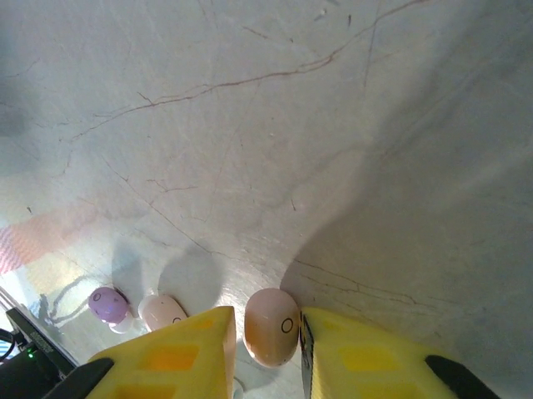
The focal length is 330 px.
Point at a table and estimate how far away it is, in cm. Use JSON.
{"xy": [249, 125], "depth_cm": 8.2}
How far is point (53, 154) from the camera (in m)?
0.16
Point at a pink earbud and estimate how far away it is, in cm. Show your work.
Position in the image: (271, 327)
Edge pixels: (268, 366), (274, 288)
Span in pixels = √((274 - 268)² + (366 - 288)²) = 78 px
Physical span ≈ 2.2 cm
Distance = focal length · physical span / span in pixels = 330 · 2.2 / 78 = 9.3 cm
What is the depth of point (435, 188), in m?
0.06
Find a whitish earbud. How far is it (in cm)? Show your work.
Position in the image: (162, 311)
Edge pixels: (140, 317), (178, 303)
Span in pixels = √((178 - 140)² + (317 - 303)²) = 40 px
Physical span ≈ 1.7 cm
Distance = focal length · physical span / span in pixels = 330 · 1.7 / 40 = 14.0 cm
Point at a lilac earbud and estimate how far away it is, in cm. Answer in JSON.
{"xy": [108, 302], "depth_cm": 16.7}
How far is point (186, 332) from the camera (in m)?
0.07
